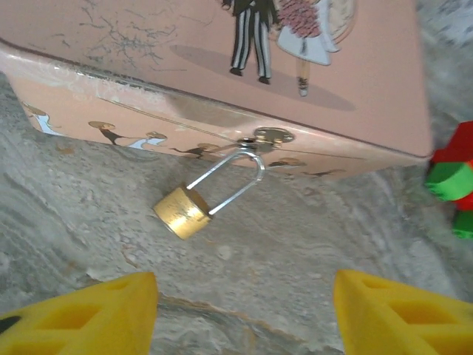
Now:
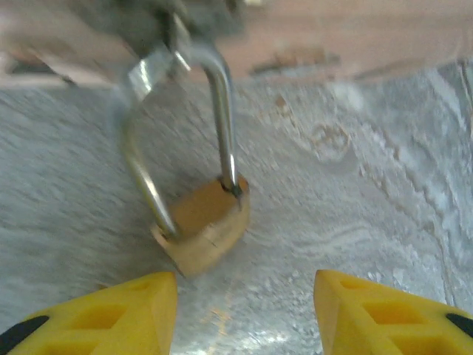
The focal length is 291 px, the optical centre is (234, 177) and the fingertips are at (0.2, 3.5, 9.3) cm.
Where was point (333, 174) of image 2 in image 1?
[314, 213]
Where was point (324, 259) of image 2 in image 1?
[308, 259]
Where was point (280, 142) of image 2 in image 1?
[288, 191]
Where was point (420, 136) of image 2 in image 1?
[365, 203]
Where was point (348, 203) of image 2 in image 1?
[322, 231]
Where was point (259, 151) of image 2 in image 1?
[278, 193]
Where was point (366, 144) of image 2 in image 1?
[332, 201]
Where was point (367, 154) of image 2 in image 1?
[333, 206]
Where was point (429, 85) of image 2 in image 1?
[369, 177]
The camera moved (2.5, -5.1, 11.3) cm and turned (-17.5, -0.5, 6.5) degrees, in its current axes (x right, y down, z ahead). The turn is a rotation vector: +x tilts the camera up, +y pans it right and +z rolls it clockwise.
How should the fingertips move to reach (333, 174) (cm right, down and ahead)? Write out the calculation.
In image 1: (314, 213)
Lens distortion: small
Without the rotation = (314, 213) rotated by (17.5, 0.5, -6.5) degrees = (316, 114)
Disparity in y = 114 - 174 = -60 px
Pixels from centre = 114 - 177 = -63 px
Depth = (focal length * move down - pixels from centre * move ahead) / disparity = (291 * (-5.1) - (-63) * 11.3) / (-60) = (-1484.1 - (-711.9)) / (-60) = -772.2 / (-60) = 12.9 cm
Right of the camera = (x - centre x) * depth / focal length = (333 - 234) * 12.9 / 291 = 4.4 cm
Down from the camera = (y - centre y) * depth / focal length = (174 - 177) * 12.9 / 291 = -0.1 cm
From the fingertips = (right, down, depth) - fingertips = (4.4, -0.1, 12.9) - (0.2, 3.5, 9.3) = (4.2, -3.6, 3.6) cm
If I closed now, would that point be between the fingertips? no
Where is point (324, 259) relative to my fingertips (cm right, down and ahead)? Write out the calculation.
In image 1: (308, 259)
Lens distortion: small
Without the rotation = (308, 259) rotated by (17.5, 0.5, -6.5) degrees = (312, 160)
Disparity in y = 160 - 259 = -99 px
Pixels from centre = 160 - 177 = -17 px
Depth = (focal length * move down - pixels from centre * move ahead) / disparity = (291 * (-5.1) - (-17) * 11.3) / (-99) = (-1484.1 - (-192.1)) / (-99) = -1292 / (-99) = 13.1 cm
Right of the camera = (x - centre x) * depth / focal length = (324 - 234) * 13.1 / 291 = 4.1 cm
Down from the camera = (y - centre y) * depth / focal length = (259 - 177) * 13.1 / 291 = 3.7 cm
From the fingertips = (right, down, depth) - fingertips = (4.1, 3.7, 13.1) - (0.2, 3.5, 9.3) = (3.9, 0.2, 3.8) cm
If I closed now, would that point be between the fingertips? no
